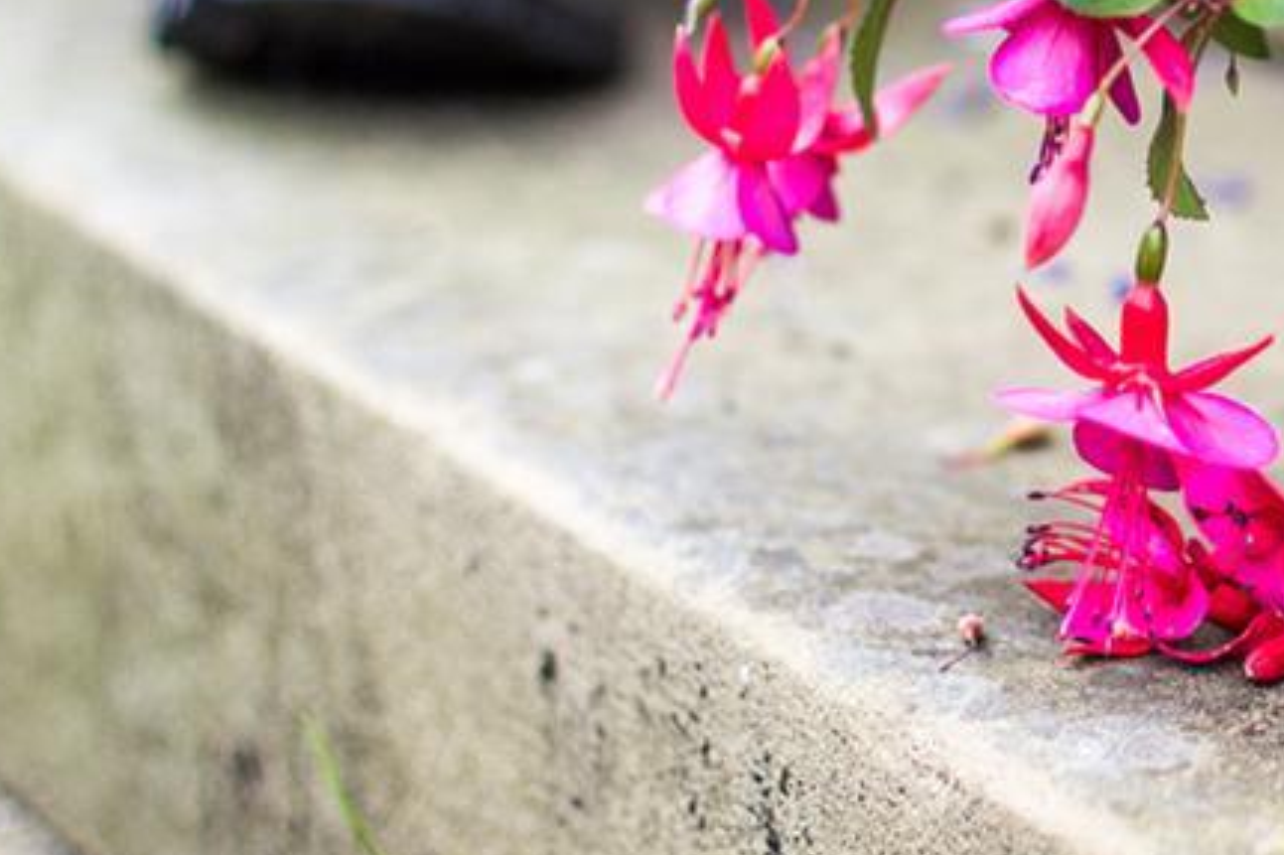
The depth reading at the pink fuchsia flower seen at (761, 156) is 97.1 cm.
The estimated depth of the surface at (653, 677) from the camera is 107.9 cm.
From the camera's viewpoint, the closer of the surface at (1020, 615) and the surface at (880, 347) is the surface at (1020, 615).
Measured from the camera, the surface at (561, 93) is 146.2 cm away.
